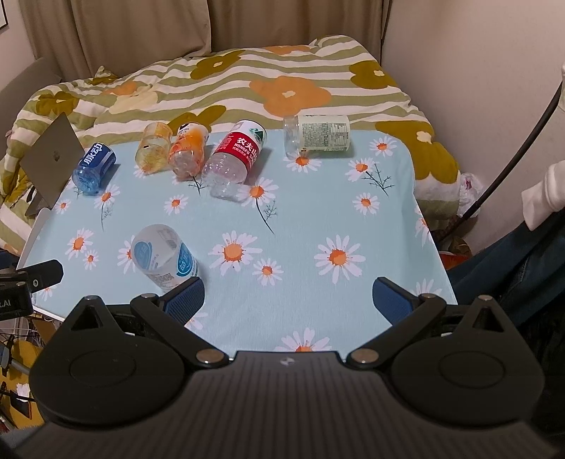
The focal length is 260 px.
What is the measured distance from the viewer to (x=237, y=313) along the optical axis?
29.2cm

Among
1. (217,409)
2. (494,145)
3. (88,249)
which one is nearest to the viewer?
(217,409)

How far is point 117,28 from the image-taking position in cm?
100.4

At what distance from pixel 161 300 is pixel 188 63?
1.42m

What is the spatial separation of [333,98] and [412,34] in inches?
22.53

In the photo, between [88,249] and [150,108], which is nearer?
[88,249]

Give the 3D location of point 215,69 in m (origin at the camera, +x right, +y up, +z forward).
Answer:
(-0.326, 0.699, 1.046)

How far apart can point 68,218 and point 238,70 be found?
0.87 meters

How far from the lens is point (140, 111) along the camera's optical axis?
890 millimetres

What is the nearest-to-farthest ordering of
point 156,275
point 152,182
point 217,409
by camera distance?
point 217,409
point 156,275
point 152,182

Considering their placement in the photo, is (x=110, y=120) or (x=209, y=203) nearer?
(x=209, y=203)

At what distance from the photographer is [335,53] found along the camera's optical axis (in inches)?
42.37

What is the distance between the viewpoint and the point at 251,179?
409mm

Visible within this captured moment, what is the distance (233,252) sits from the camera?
33.8 cm

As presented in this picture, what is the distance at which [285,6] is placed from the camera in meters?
1.09

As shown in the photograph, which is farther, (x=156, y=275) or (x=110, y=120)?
(x=110, y=120)

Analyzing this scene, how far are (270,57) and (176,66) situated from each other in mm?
508

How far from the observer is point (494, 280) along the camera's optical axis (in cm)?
30.3

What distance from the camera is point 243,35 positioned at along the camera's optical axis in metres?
1.23

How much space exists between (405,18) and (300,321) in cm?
133.8

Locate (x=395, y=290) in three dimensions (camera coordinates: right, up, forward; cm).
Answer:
(5.0, -3.2, 11.1)

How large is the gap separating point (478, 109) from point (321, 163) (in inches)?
26.00

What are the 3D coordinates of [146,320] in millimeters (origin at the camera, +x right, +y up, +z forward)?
(-44, -31, 70)
